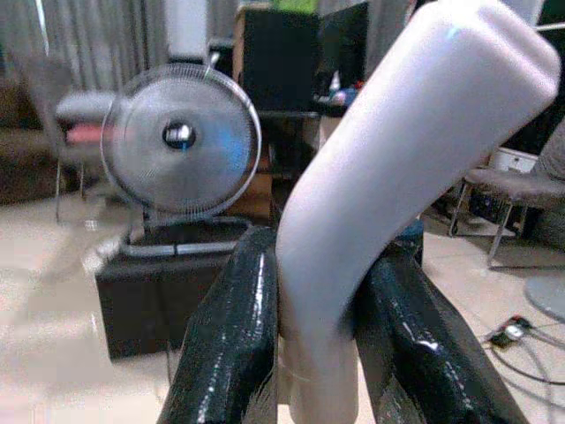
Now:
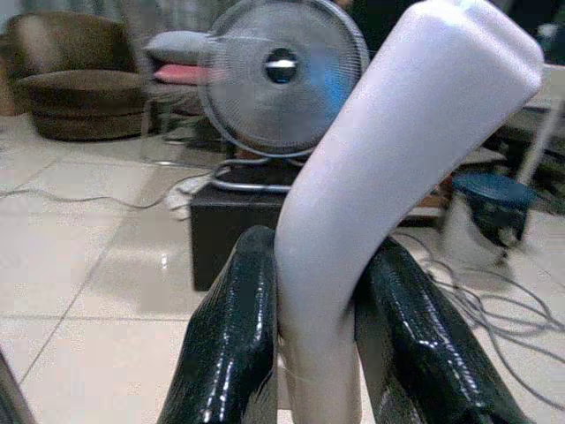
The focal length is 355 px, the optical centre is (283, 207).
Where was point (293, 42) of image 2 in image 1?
[191, 112]
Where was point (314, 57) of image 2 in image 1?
[212, 125]
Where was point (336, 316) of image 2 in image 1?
moved
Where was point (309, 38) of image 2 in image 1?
[205, 106]
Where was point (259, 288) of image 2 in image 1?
on the gripper
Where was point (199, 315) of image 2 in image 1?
on the gripper
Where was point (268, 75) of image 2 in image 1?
[169, 142]
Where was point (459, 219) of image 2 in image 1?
hidden
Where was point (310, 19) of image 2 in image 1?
[204, 90]
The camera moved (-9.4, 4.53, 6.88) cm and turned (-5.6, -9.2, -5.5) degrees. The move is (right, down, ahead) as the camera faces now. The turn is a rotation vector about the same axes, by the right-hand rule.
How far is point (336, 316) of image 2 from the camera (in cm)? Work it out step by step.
Same point in image 1: it moved, so can't triangulate
Estimated depth ~ 7.7 cm
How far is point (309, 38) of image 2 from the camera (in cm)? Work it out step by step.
Same point in image 1: (205, 106)
Lens distortion: small
Corrected for the turn = (205, 106) rotated by (5.6, 9.2, 5.5) degrees = (273, 65)
Shift in x = 273 - 309 = -36 px
Pixels from centre = 273 - 283 = -10 px
Depth = (focal length * move right - pixels from centre * move ahead) / shift = (355 * (-9.4) - (-10) * 6.88) / (-36) = (-3337 - (-68.8)) / (-36) = -3268.2 / (-36) = 90.8 cm
